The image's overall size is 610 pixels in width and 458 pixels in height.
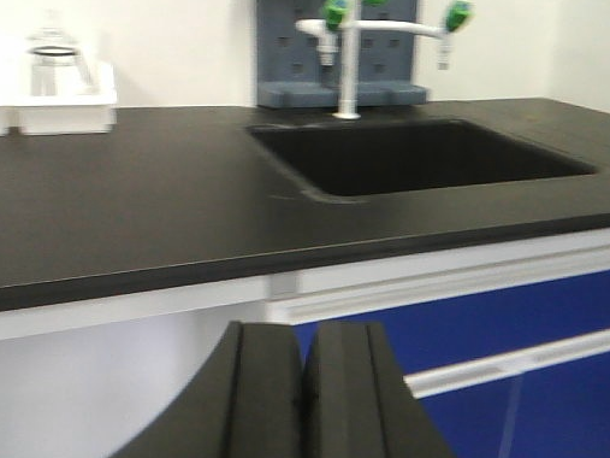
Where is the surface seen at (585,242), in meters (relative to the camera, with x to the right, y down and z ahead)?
(0.375, 0.018, 0.801)

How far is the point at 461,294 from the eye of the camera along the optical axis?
762mm

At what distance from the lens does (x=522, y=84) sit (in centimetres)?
162.5

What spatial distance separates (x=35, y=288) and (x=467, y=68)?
50.43 inches

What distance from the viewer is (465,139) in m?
1.286

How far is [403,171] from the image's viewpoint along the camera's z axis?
1273mm

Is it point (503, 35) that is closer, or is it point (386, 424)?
point (386, 424)

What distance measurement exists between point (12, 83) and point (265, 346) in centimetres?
118.7

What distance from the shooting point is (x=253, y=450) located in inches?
3.33

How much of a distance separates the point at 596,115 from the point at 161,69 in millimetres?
1016

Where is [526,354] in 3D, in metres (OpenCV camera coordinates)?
(0.308, 0.175, 0.838)

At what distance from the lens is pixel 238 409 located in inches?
3.71

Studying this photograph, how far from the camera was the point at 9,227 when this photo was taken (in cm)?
66.3

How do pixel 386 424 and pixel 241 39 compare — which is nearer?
pixel 386 424

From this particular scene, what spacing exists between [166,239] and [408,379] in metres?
0.352

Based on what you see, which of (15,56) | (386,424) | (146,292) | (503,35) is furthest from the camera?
(503,35)

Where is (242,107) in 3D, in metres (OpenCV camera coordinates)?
(-0.140, -0.271, 1.327)

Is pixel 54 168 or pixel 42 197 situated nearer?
pixel 42 197

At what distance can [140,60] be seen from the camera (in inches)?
47.69

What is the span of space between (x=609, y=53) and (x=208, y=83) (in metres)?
0.970

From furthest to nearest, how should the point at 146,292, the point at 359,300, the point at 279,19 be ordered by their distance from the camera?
the point at 279,19 > the point at 359,300 > the point at 146,292

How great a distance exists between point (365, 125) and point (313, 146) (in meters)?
0.119

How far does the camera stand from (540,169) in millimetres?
1085
